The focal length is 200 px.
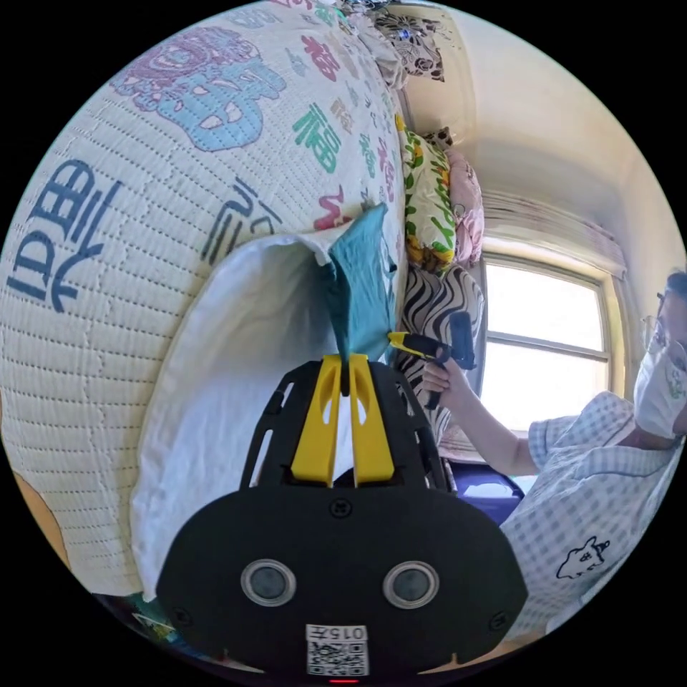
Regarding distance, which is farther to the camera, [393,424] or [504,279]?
[504,279]

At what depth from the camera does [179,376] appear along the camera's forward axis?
4.10 inches

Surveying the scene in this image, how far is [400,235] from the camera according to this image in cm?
77.2

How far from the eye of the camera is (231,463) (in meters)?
0.147

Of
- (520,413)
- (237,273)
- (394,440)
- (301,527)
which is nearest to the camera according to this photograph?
(301,527)

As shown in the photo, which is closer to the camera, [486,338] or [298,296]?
[298,296]

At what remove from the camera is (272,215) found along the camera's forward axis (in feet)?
0.504

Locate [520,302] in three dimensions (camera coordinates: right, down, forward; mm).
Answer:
(1515, -426, 1340)

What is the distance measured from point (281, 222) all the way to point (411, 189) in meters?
1.102

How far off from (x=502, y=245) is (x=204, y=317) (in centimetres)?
210.4

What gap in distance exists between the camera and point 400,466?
62 mm

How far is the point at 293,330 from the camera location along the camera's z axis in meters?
0.211

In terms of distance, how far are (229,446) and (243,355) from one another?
0.081m

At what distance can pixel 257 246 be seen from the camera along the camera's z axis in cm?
14.8

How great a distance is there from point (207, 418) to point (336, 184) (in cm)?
33.0

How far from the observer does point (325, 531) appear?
0.040 m

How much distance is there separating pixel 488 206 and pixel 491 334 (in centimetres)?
115.8

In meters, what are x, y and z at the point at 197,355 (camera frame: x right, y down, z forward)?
(-0.104, 0.003, 0.116)

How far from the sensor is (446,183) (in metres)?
0.906

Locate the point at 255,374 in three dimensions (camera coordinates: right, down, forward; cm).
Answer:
(-8.3, 2.1, 16.9)

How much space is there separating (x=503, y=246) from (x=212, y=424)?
214.3 centimetres

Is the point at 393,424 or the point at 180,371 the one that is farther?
the point at 180,371

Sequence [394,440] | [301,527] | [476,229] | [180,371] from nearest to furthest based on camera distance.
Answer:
[301,527] → [394,440] → [180,371] → [476,229]
